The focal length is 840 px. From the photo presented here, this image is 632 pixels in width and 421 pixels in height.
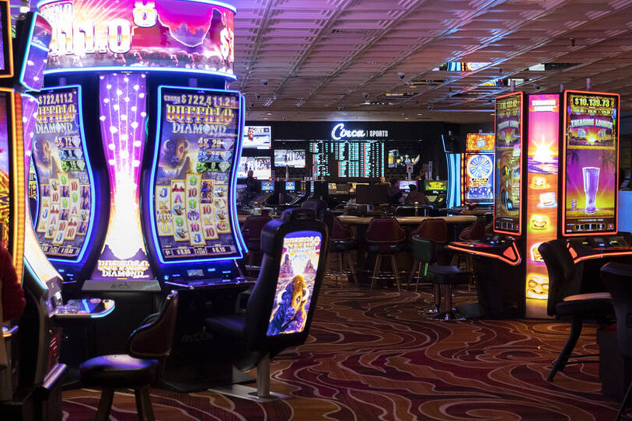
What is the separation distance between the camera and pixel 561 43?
1053 centimetres

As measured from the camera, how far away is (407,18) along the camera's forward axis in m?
8.80

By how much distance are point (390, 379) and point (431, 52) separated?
6.30m

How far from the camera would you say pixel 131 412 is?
489cm

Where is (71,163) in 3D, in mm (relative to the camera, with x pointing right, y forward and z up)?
(-1690, 5793, 326)

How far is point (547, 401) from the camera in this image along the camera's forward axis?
205 inches

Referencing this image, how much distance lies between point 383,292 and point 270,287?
5.56 meters

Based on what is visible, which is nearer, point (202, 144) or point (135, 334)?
point (135, 334)

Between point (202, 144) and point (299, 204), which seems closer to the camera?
point (202, 144)

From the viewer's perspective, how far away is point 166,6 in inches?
230

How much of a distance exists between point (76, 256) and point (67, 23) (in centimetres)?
163

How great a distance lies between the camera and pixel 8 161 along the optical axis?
142 inches

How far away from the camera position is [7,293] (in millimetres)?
3106

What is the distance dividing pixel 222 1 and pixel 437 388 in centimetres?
430

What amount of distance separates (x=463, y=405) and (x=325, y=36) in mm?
5791

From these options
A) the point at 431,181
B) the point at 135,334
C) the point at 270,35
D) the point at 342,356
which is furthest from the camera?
the point at 431,181

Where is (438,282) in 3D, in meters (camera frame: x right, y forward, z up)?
(1.19, 8.18, -0.70)

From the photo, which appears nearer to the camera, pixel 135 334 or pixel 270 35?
pixel 135 334

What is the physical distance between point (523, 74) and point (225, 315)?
30.7 ft

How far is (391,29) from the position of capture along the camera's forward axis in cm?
946

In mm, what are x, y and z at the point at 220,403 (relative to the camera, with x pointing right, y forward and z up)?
(-589, 5161, -1189)

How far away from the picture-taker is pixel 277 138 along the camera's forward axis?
2077 cm

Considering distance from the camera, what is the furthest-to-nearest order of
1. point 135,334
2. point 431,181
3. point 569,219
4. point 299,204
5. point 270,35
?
point 431,181 > point 299,204 > point 270,35 > point 569,219 > point 135,334
